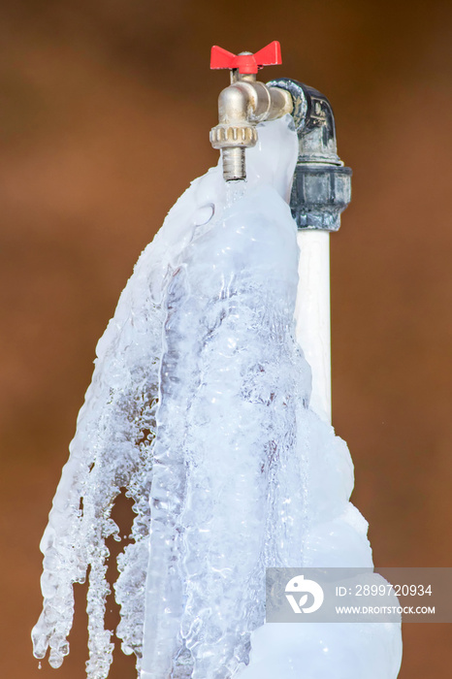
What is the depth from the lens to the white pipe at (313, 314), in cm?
304.2
